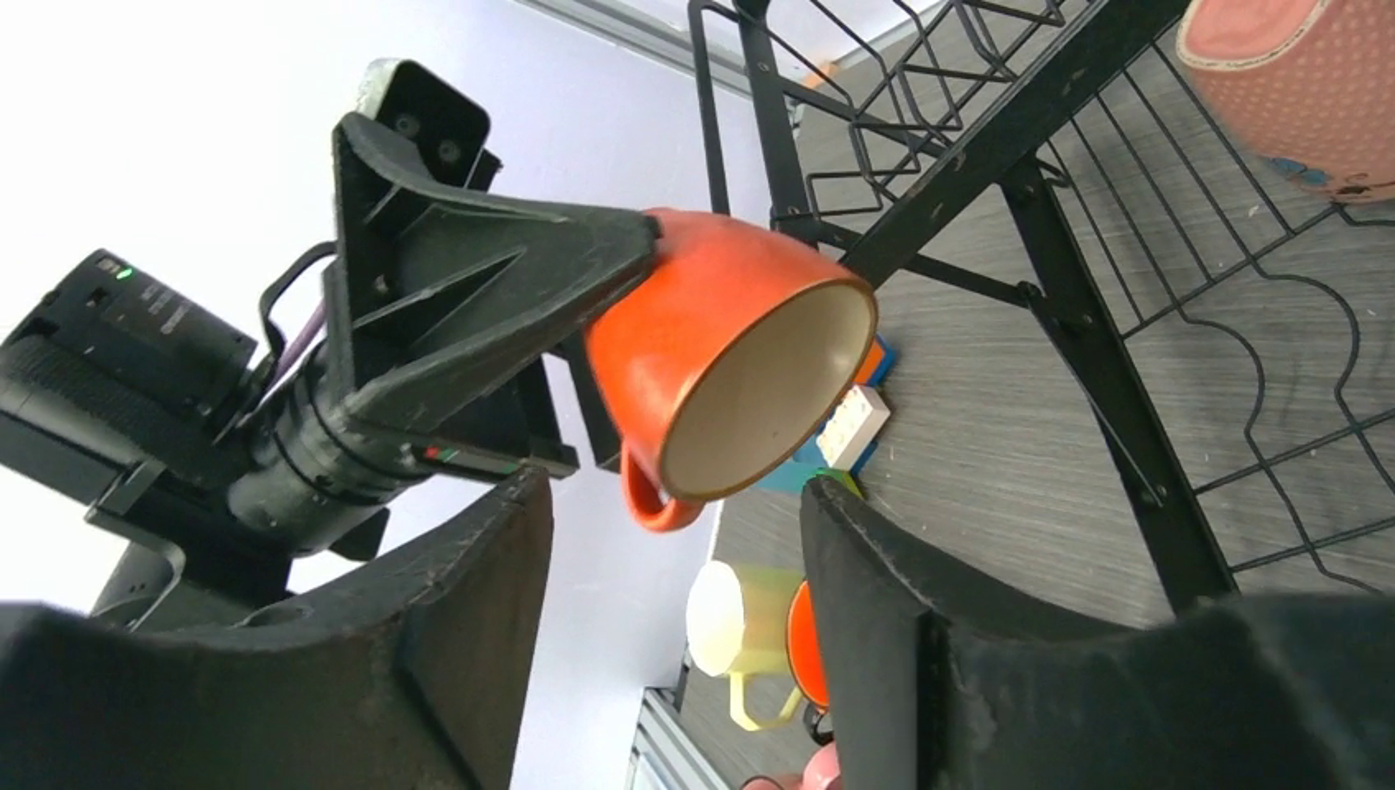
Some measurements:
* **the orange mug at 729,346 vs the yellow mug at 742,593 closest:** The orange mug
* **the orange mug at 729,346 est. width:** 2.4 inches
* **the pink mug at 1285,58 camera depth:** 9.3 inches
